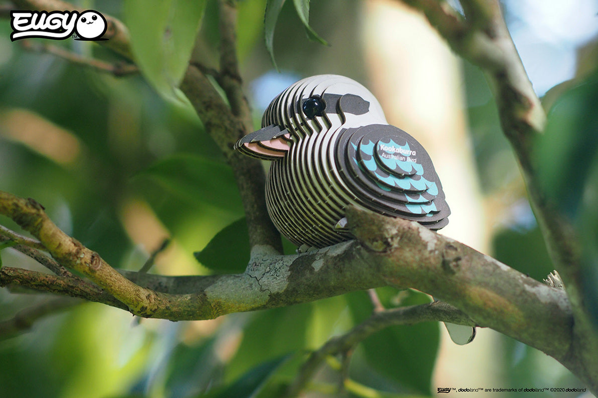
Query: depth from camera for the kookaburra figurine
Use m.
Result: Roughly 0.17 meters.
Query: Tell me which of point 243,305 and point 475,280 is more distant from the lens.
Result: Farther: point 243,305
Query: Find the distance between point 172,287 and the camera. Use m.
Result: Close to 0.19 meters.
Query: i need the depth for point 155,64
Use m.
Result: About 0.16 meters from the camera.
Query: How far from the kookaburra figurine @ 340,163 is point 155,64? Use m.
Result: My estimate is 0.05 meters.
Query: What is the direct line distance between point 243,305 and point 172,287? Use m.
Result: 0.03 meters
